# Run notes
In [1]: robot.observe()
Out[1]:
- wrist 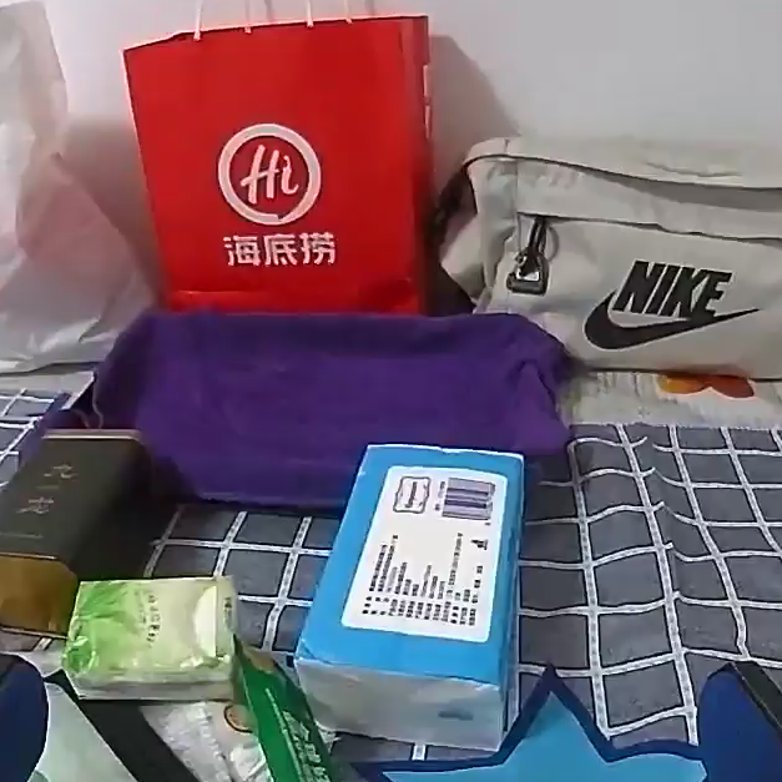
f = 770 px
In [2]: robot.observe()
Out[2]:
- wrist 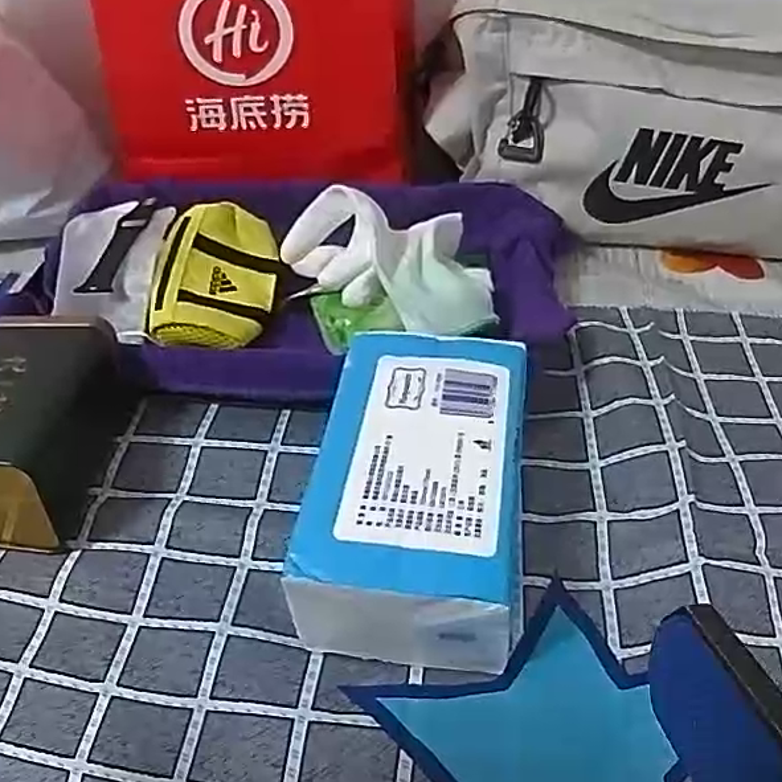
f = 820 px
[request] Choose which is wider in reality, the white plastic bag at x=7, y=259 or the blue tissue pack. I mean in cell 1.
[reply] The white plastic bag.
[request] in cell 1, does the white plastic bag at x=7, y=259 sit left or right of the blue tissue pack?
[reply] Left.
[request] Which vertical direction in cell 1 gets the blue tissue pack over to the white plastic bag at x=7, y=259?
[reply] Up.
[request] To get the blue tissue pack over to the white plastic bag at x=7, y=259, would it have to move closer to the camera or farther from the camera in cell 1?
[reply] Farther.
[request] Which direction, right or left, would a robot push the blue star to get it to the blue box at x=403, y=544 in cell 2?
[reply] Left.
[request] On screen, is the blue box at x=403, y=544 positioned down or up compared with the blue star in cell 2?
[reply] Up.
